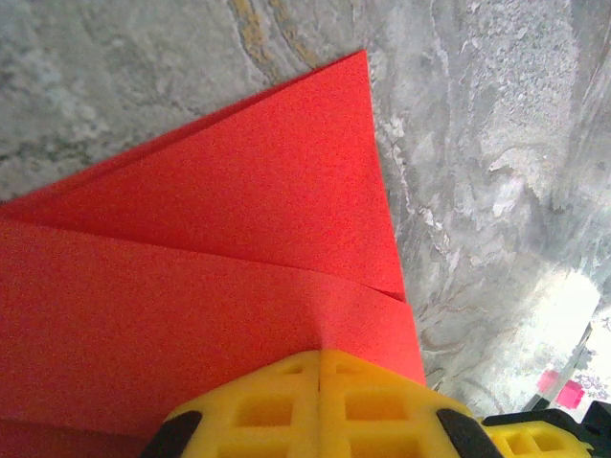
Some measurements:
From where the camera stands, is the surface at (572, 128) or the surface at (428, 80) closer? the surface at (428, 80)
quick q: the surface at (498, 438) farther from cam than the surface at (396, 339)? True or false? true
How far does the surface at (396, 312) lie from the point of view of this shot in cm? 11 cm
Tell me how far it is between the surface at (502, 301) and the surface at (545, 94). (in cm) 10 cm
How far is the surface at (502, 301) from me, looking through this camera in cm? 19 cm
